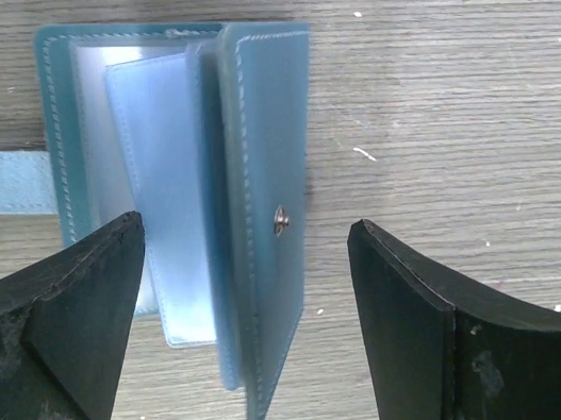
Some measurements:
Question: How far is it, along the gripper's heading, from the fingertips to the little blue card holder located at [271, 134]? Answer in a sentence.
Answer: In the gripper's forward direction, the gap from the tips to the little blue card holder located at [271, 134] measures 1.2 centimeters.

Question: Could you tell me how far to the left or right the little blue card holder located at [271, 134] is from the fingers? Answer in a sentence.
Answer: The TCP must translate sideways to align with the little blue card holder located at [271, 134], by 0.8 centimeters right.

